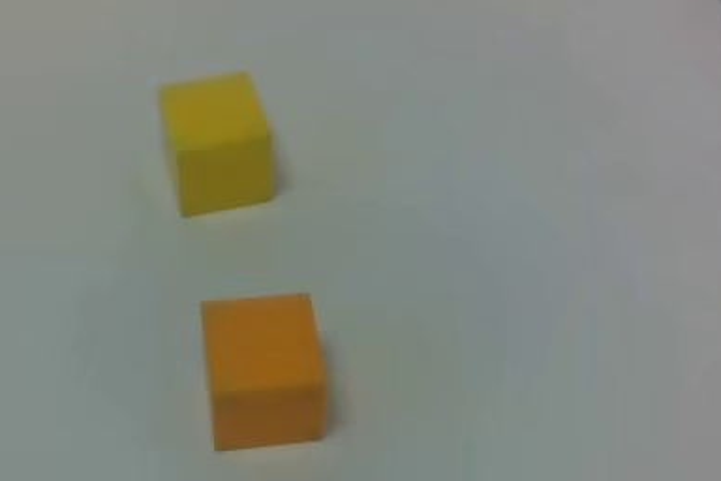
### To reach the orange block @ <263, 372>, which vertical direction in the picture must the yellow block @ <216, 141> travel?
down

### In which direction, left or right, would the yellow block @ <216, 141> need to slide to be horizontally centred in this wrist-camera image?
right

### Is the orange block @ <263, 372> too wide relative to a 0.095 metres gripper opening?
No.

